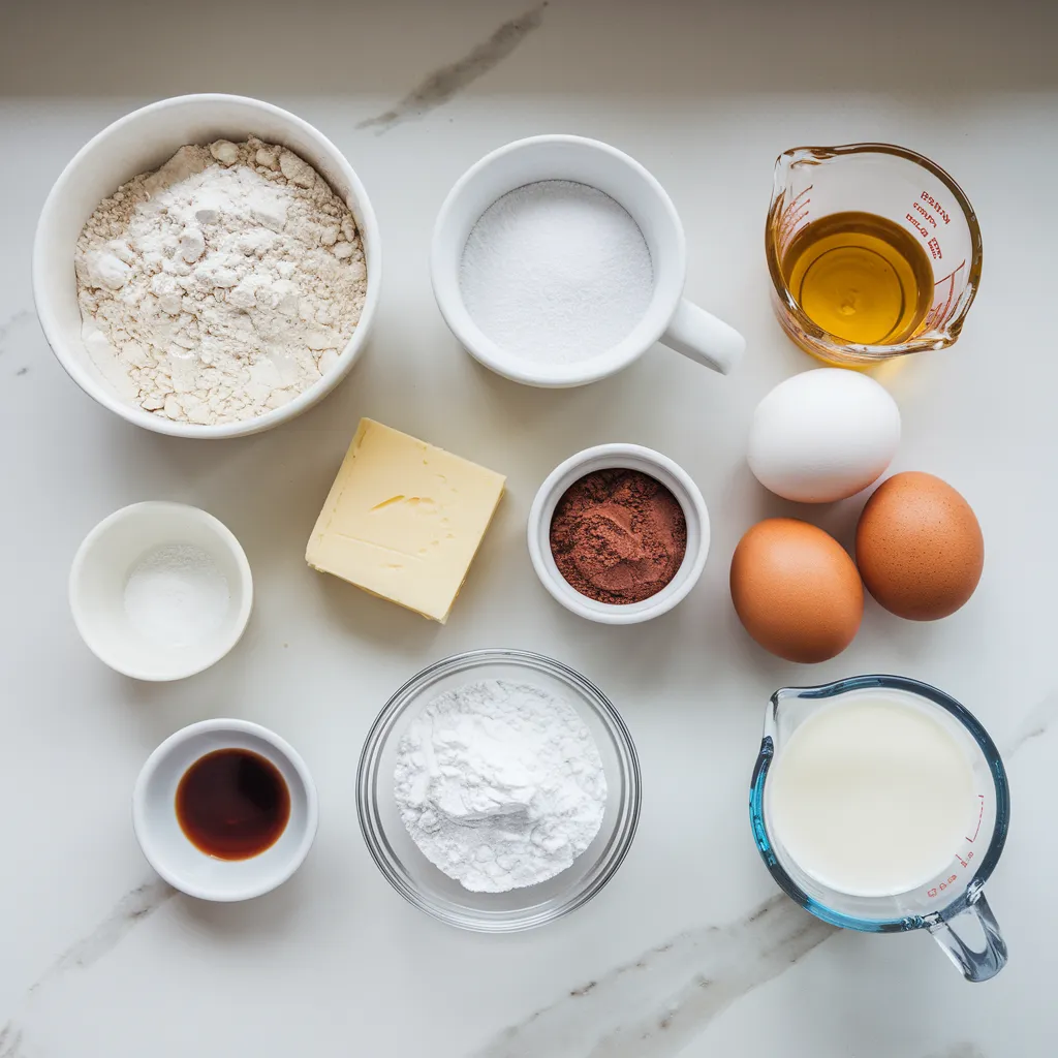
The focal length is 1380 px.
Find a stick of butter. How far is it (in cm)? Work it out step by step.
Pixel: (404, 521)
Edges: (362, 586), (446, 453)
Span in pixels = √((446 - 362)² + (586 - 453)²) = 157 px
True span ≈ 6.1 cm
Depth = focal length · true span / span in pixels = 1380 · 6.1 / 157 = 53.6 cm
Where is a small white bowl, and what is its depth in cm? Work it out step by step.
Pixel: (147, 155)
Edges: (39, 316), (328, 142)
Span in pixels = √((328 - 39)² + (316 - 142)²) = 337 px
True span ≈ 12.2 cm
Depth = focal length · true span / span in pixels = 1380 · 12.2 / 337 = 50.0 cm
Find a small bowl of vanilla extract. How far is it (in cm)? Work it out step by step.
Pixel: (225, 810)
Edges: (134, 794), (314, 828)
Span in pixels = √((314 - 134)² + (828 - 794)²) = 183 px
True span ≈ 7.2 cm
Depth = focal length · true span / span in pixels = 1380 · 7.2 / 183 = 54.3 cm
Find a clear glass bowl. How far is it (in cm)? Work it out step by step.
Pixel: (435, 880)
Edges: (365, 840), (633, 751)
Span in pixels = √((633 - 365)² + (840 - 751)²) = 282 px
True span ≈ 11.2 cm
Depth = focal length · true span / span in pixels = 1380 · 11.2 / 282 = 54.8 cm
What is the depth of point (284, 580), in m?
0.56
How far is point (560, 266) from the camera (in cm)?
50.9
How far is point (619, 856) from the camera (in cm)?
53.5
